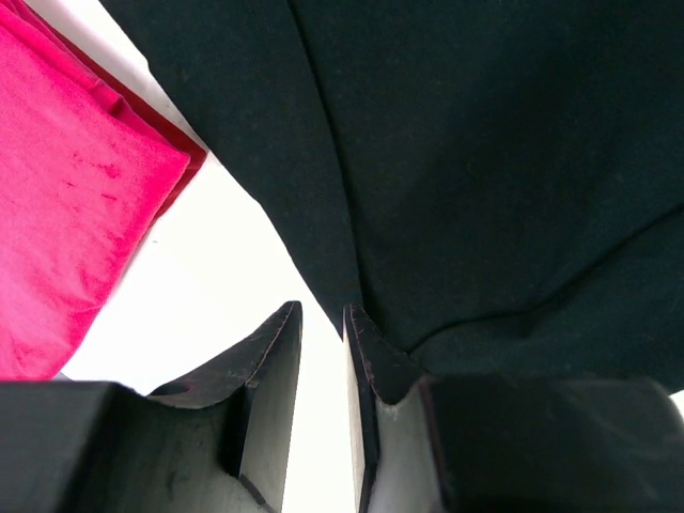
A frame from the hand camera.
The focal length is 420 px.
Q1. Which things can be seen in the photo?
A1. A black cloth, a folded pinkish-red cloth, a white surface and the two dark fingers of a gripper.

Q2. Estimate the camera's range to the spot @ (481, 160). I need it in centimeters.
A2. about 20.3 cm

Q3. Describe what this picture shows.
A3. A gripper's two dark fingers point toward a large black cloth on a white surface, with a bright pinkish-red folded cloth off to the left.

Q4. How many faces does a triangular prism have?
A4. Five

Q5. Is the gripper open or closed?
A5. Slightly open

